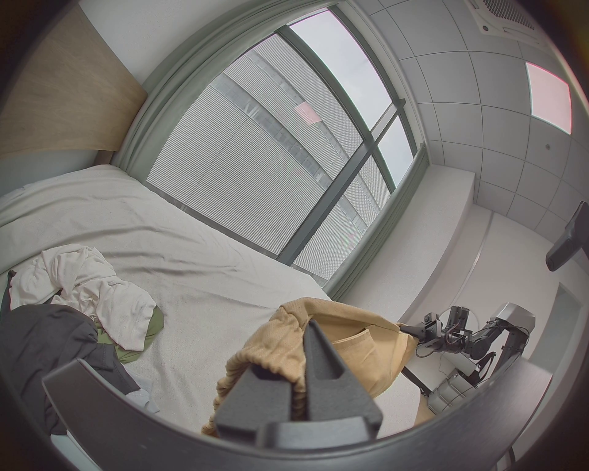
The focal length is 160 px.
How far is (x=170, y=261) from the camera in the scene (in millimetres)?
457

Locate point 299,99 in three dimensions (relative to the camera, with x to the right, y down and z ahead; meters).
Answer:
(0.046, -1.151, 1.083)

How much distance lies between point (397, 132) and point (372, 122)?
46.8 cm

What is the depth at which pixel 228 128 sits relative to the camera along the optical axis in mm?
956

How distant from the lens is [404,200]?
1932mm

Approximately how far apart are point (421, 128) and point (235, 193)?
2576 millimetres

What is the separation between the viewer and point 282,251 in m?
1.597

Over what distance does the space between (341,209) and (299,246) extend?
0.596m

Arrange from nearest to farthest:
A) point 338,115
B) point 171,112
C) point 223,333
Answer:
1. point 223,333
2. point 171,112
3. point 338,115

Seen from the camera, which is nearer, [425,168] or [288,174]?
[288,174]

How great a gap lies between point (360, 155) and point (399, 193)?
83.0 cm

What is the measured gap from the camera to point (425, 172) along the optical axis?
198.2cm

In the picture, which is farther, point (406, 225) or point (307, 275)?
point (406, 225)

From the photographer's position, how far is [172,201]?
3.118 feet

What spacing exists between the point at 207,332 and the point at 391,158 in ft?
7.890

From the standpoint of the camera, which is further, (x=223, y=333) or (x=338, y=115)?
(x=338, y=115)

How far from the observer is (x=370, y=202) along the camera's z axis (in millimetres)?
1815

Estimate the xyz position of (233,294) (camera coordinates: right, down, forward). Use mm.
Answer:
(-231, 223, 563)

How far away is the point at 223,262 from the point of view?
731 mm

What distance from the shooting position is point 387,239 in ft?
6.630

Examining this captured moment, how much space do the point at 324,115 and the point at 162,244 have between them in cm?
156.6

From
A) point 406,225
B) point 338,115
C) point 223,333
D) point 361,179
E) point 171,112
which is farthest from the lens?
point 406,225

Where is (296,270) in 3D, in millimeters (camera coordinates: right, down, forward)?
(30, 350, 1559)
